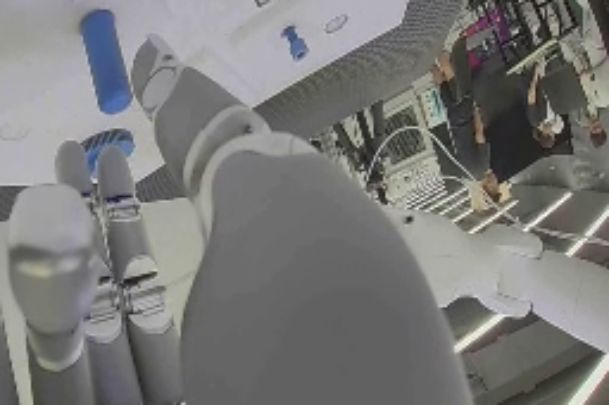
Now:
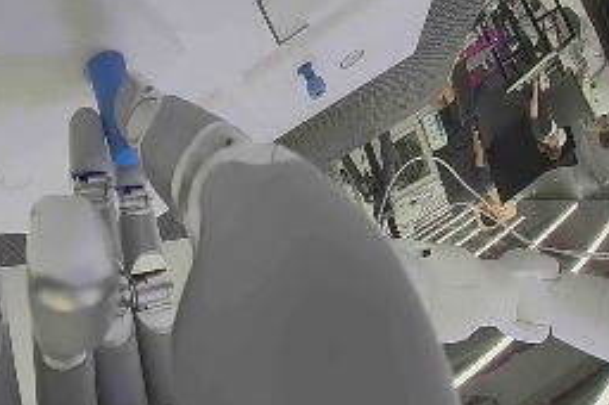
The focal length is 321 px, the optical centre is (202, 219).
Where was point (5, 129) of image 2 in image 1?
[5, 81]
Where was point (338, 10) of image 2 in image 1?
out of view
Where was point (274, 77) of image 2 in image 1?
[258, 38]
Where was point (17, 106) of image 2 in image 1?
[17, 59]
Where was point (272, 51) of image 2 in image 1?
[254, 13]
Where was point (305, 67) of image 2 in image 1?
[288, 31]
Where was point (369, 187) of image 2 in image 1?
[360, 156]
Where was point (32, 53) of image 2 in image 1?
[31, 10]
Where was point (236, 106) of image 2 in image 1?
[222, 64]
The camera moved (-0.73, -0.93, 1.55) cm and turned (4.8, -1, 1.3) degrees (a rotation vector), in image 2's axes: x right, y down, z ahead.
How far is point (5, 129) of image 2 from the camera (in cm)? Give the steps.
Same point in image 1: (5, 81)
Lens distortion: too large to triangulate
Estimated depth ≈ 15.0 cm
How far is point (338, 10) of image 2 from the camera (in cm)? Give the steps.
Same point in image 1: out of view, so can't triangulate
Estimated depth ≈ 17.2 cm
